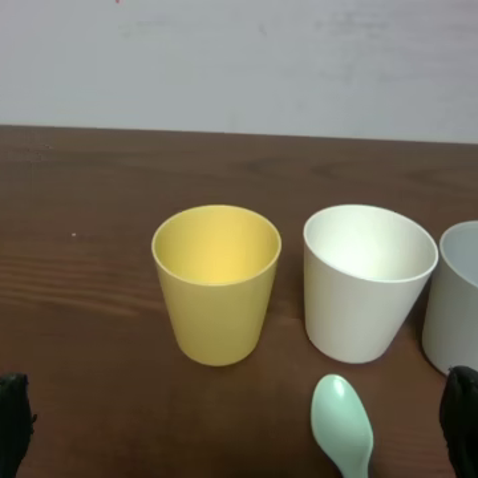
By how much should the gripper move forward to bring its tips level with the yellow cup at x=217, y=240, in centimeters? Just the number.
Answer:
19.2
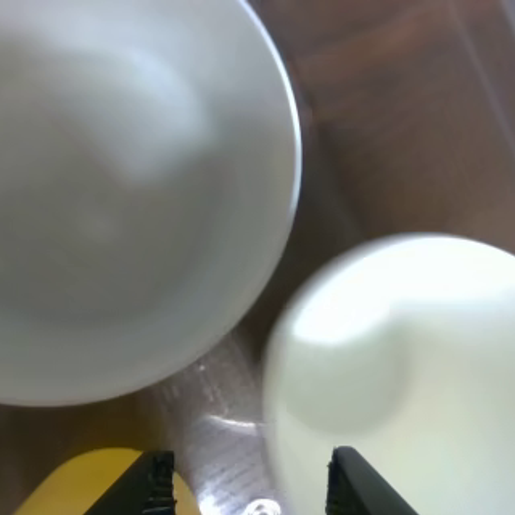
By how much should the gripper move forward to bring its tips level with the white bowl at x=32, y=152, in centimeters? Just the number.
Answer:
10.3
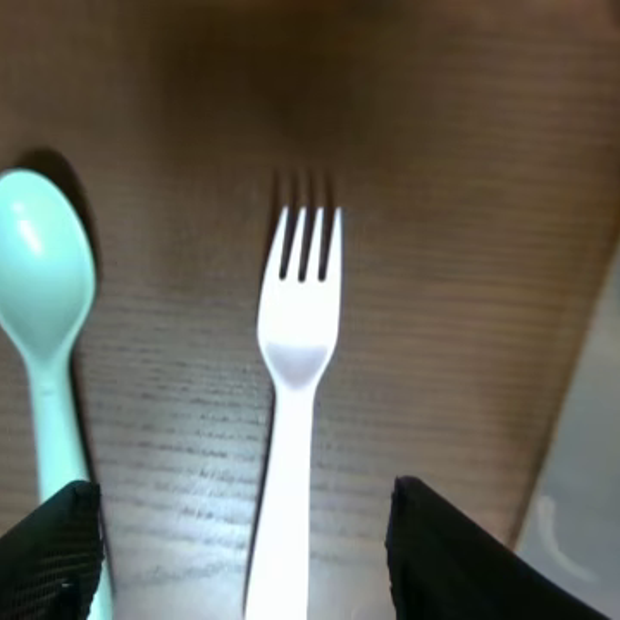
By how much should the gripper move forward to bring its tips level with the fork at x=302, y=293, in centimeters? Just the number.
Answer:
9.2
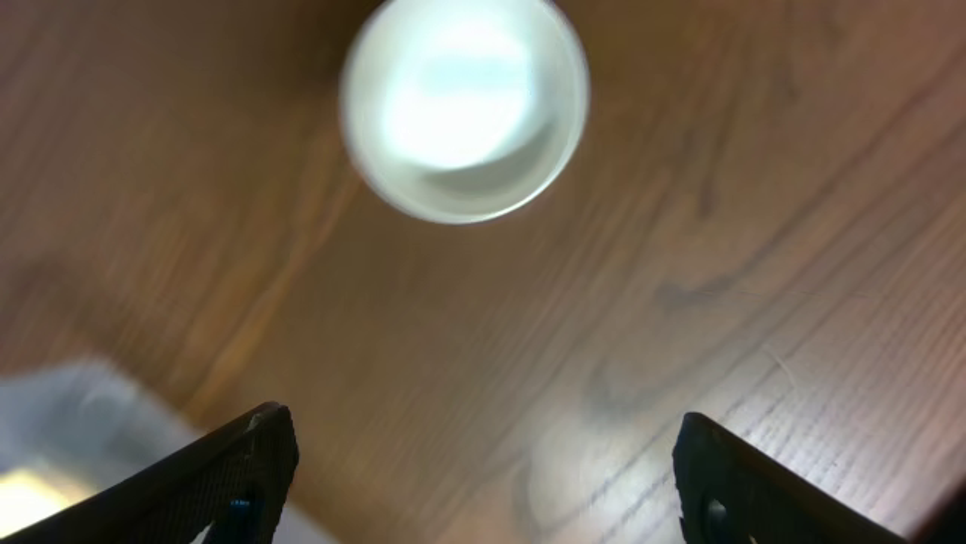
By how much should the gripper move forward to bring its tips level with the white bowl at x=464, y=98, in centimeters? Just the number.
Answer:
23.0
